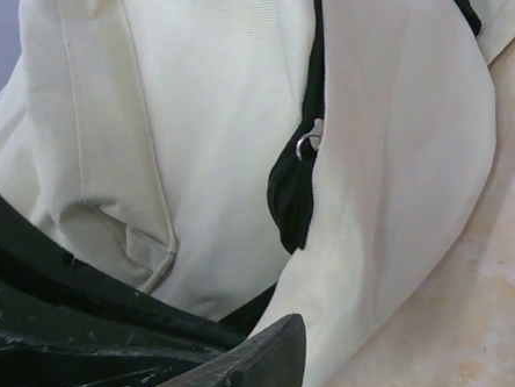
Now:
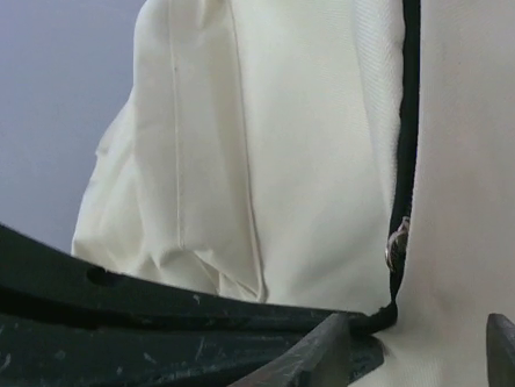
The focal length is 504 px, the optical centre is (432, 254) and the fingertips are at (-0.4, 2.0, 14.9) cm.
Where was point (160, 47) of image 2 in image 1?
[50, 24]
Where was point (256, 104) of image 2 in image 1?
[157, 80]
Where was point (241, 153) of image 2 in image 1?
[144, 120]
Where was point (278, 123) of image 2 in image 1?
[183, 94]
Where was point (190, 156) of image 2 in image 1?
[91, 120]
